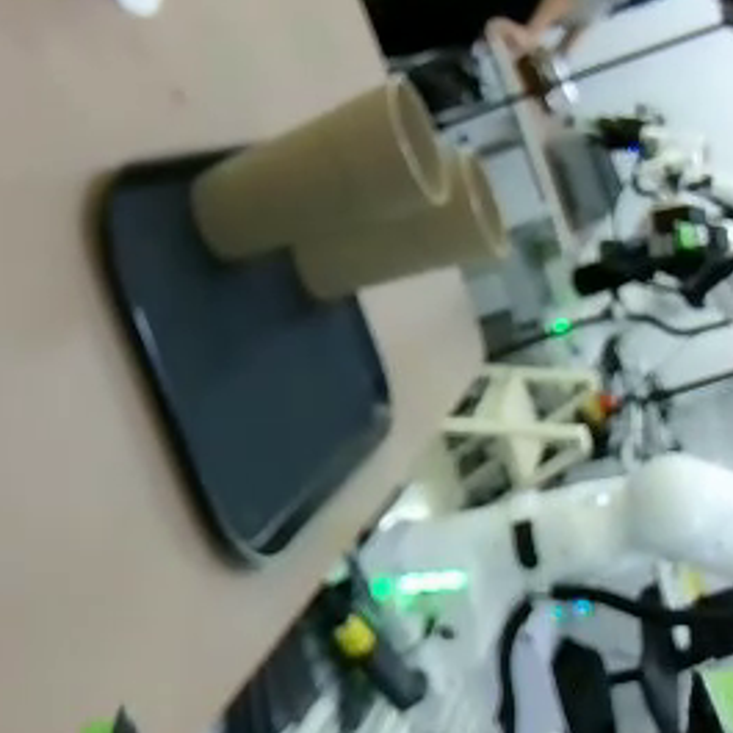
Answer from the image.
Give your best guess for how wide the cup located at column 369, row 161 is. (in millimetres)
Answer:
~70 mm.
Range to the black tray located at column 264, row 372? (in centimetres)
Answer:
~70.5 cm.
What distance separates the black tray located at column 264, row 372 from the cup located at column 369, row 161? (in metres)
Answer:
~0.173 m.
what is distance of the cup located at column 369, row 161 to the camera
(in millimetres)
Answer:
~618 mm.
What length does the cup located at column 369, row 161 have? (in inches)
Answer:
~6.9 in.
